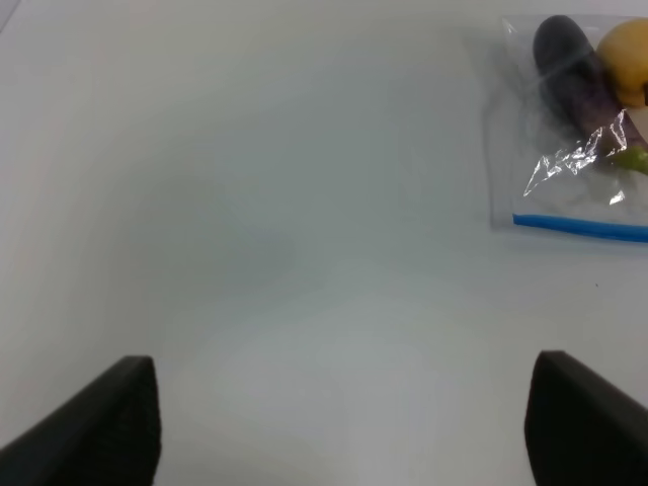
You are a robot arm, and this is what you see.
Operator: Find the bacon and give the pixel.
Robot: not in the image
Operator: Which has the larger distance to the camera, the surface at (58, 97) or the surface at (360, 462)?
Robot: the surface at (58, 97)
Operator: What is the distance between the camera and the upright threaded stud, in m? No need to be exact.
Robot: no upright threaded stud in view
